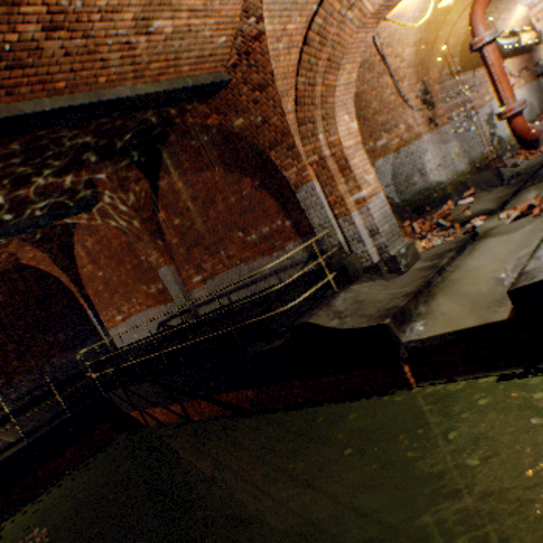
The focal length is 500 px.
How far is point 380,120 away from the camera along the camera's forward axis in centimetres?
1397

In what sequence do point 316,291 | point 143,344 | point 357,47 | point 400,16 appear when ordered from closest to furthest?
point 357,47 → point 316,291 → point 400,16 → point 143,344

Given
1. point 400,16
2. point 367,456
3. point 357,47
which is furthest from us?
point 400,16

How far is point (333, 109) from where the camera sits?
30.0 ft

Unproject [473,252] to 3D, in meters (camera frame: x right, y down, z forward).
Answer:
(3.56, -0.25, 9.26)

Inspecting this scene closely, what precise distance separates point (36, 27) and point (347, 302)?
5778 millimetres

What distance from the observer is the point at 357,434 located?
329 inches

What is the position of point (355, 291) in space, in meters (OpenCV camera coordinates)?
(1.45, 0.42, 8.90)

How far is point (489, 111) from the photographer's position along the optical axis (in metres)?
17.9

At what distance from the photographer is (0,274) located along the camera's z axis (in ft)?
47.4

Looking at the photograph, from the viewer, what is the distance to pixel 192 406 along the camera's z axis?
10914 mm

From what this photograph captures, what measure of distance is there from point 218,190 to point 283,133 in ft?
7.87

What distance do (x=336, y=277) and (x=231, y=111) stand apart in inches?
141

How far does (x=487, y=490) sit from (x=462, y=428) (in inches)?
44.2

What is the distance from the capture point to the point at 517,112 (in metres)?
7.42

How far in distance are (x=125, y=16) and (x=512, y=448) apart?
7.46m

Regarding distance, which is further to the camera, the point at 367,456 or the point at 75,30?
the point at 367,456

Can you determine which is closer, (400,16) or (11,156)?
(11,156)

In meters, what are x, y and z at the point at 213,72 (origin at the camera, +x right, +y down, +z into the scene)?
(-0.96, -3.10, 8.38)

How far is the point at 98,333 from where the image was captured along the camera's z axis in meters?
16.0

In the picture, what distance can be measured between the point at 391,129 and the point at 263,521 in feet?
34.3

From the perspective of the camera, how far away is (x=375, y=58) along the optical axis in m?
12.7

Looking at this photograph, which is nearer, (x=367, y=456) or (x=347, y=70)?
(x=367, y=456)
